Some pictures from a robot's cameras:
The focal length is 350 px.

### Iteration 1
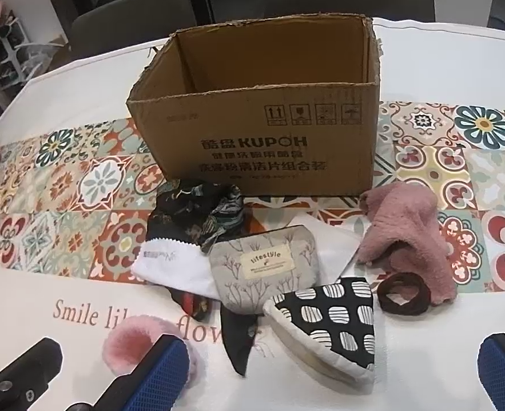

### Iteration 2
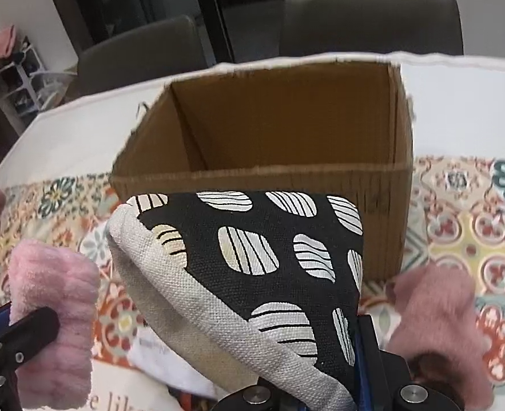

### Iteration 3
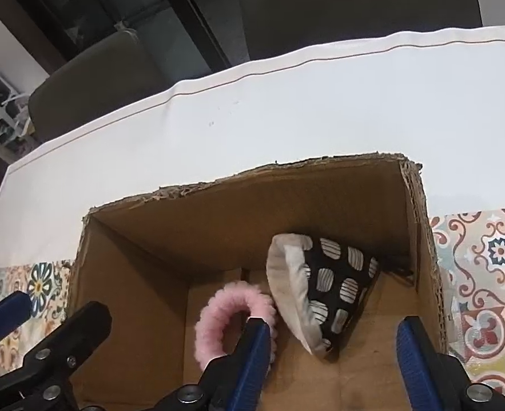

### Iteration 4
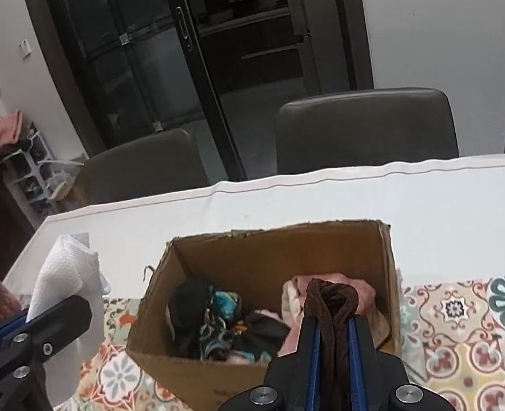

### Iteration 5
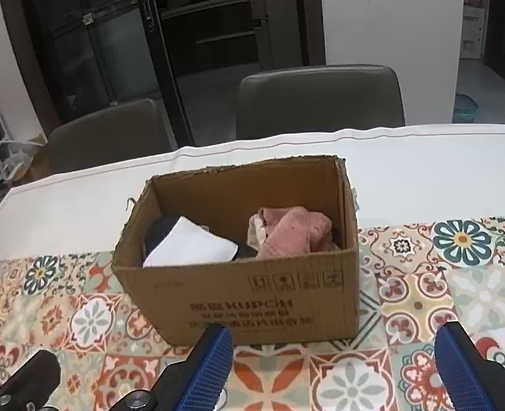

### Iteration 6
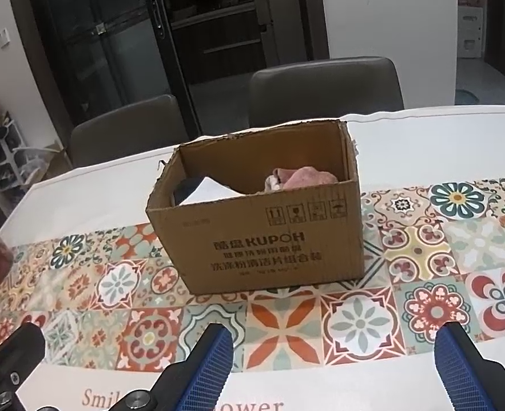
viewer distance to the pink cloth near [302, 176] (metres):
0.442
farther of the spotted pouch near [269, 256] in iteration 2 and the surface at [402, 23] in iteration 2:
surface at [402, 23] in iteration 2
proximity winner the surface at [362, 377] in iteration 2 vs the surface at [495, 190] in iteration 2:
surface at [362, 377] in iteration 2
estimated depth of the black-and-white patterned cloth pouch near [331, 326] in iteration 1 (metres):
0.253
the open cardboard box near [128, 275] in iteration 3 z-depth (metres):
0.285
